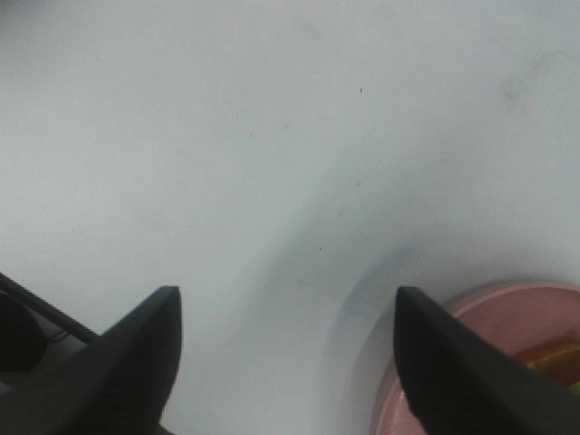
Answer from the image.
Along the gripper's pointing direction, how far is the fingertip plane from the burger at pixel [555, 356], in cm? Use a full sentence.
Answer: In the pointing direction, the distance still to close between the jaws and the burger at pixel [555, 356] is 12.7 centimetres.
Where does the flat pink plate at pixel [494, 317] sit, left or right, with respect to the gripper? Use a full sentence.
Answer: Horizontally, the flat pink plate at pixel [494, 317] is offset from the gripper to the right.
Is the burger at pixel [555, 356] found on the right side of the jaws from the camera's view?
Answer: Yes.
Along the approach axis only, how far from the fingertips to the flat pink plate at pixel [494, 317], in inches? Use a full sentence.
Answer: The approach-axis offset between the TCP and the flat pink plate at pixel [494, 317] is 5.8 inches.
